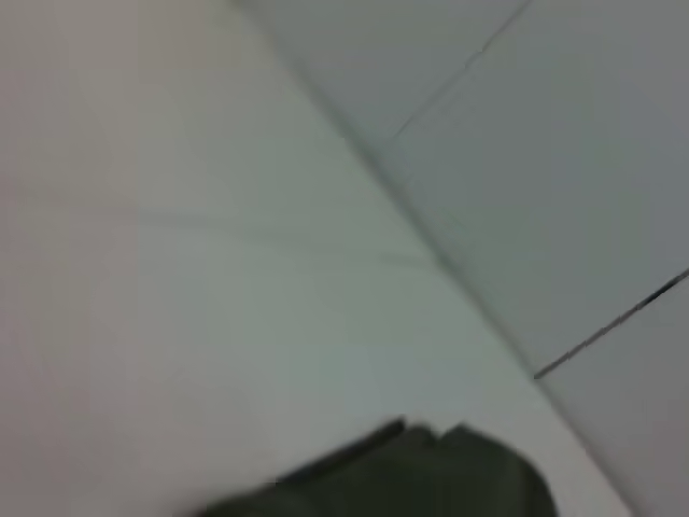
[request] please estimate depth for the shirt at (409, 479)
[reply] around 43.4 cm
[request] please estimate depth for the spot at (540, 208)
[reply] around 83.0 cm
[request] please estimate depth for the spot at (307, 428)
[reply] around 40.7 cm
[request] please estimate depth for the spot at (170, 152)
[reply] around 53.7 cm
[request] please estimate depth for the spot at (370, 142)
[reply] around 97.3 cm
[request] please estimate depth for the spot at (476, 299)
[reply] around 86.5 cm
